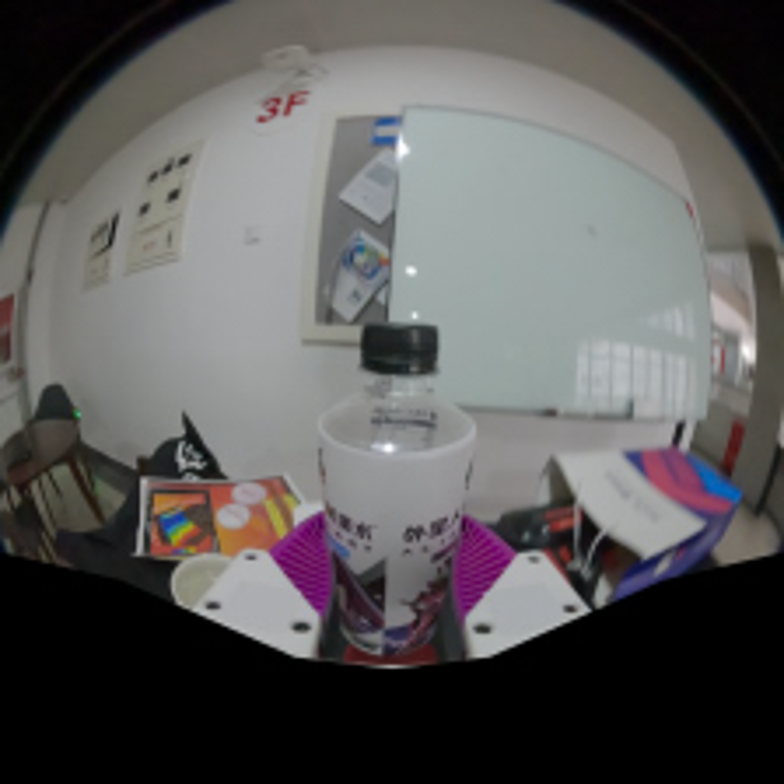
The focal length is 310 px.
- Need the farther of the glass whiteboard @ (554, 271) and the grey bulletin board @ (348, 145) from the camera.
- The grey bulletin board lies farther out.
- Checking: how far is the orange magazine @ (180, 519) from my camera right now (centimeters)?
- Roughly 35.7 cm from the viewpoint.
